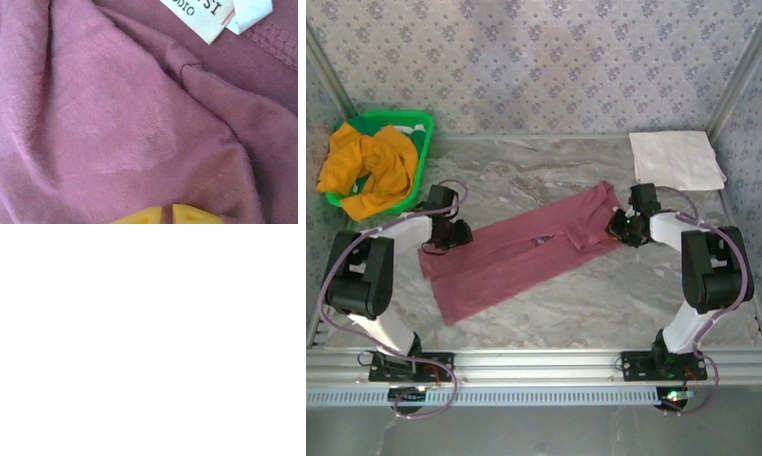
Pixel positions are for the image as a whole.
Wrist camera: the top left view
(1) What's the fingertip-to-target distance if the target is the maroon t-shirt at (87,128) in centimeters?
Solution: ~4.8 centimetres
